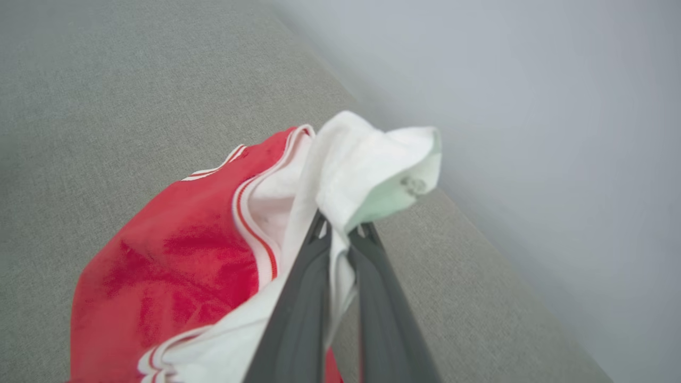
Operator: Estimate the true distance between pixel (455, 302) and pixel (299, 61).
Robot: 38.9 centimeters
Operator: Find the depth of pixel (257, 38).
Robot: 40.0 centimeters
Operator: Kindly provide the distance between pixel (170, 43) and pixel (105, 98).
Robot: 12.1 centimeters
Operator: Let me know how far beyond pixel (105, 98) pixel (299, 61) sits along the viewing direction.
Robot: 11.7 centimeters
